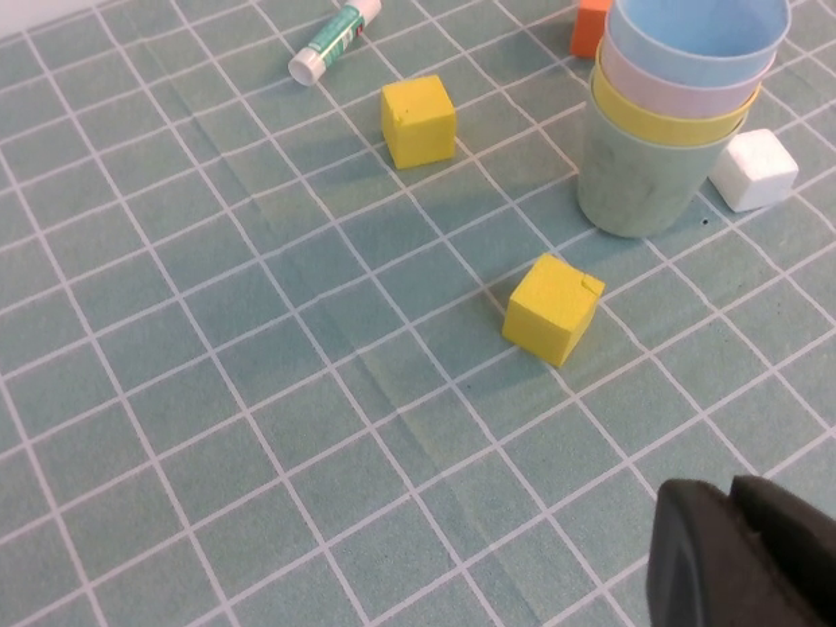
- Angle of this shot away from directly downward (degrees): 33°
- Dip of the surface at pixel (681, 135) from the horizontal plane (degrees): 82°
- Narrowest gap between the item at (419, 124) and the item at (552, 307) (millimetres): 102 mm
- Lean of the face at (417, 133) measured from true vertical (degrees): 1°
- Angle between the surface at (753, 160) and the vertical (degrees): 86°
